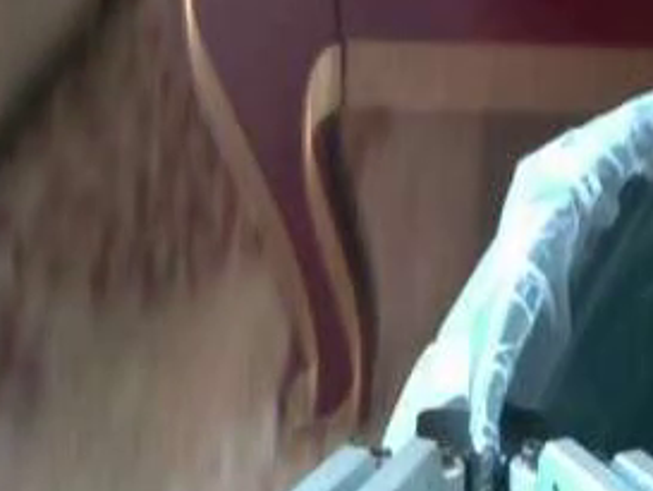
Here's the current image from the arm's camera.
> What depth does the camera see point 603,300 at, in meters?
0.237
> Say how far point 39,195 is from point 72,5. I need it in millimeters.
237
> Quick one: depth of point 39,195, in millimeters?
1141
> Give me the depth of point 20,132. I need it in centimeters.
114.7
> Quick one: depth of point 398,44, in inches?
22.4
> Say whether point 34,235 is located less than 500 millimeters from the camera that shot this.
no
